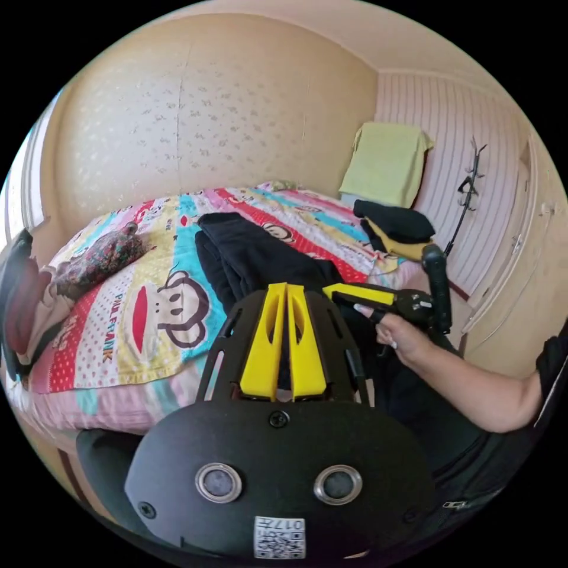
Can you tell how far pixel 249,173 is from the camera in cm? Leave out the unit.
153.3

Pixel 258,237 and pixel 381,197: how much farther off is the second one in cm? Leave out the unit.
137.0

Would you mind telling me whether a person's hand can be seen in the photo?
Yes, a person's hand and forearm can be seen on the right.

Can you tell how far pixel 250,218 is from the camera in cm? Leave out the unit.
77.2

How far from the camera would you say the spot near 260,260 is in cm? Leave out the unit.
32.0

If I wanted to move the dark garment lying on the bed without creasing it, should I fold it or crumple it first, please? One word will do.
Fold

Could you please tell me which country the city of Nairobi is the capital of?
Kenya

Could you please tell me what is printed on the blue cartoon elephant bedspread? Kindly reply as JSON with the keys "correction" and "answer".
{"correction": "The bedspread shows a cartoon monkey, not a blue elephant.", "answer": "A monkey face with a wide red mouth, along with colourful stripes and lettering."}

